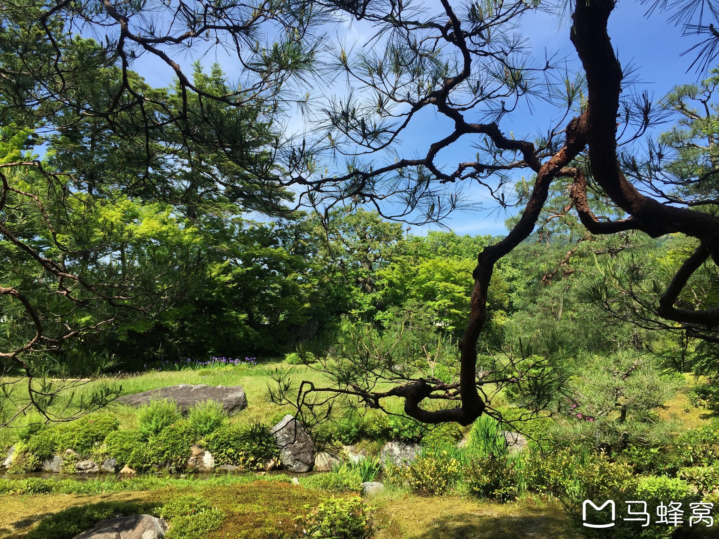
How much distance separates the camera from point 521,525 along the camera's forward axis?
3.96m

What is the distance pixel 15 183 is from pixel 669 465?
6.85 metres

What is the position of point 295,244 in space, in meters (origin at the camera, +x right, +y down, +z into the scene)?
(-2.72, -1.07, 17.84)

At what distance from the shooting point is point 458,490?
209 inches

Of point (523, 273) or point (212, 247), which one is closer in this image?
point (212, 247)

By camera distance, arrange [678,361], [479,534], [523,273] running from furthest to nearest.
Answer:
[523,273]
[479,534]
[678,361]

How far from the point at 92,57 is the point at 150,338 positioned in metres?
13.6

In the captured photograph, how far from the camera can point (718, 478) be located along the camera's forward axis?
4.16 m

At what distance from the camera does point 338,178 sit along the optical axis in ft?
7.06

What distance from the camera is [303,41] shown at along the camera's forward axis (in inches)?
87.7

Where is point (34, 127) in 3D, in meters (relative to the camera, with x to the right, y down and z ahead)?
(-2.24, -0.98, 2.89)

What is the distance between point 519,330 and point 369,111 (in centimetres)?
148

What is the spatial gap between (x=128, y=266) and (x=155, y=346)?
12.8 m

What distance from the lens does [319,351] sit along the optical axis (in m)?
2.44

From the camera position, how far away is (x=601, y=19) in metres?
1.24

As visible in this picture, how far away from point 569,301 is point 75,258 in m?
10.5

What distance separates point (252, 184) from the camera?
7.97ft

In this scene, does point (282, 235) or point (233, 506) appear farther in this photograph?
point (282, 235)

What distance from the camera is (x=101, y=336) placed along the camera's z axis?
9.89 ft

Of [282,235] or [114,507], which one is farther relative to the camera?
[282,235]

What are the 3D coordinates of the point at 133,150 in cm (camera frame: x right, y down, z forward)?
(-152, -81, 282)

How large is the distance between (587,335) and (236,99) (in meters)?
9.08

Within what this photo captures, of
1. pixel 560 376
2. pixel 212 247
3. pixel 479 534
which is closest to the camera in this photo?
pixel 560 376
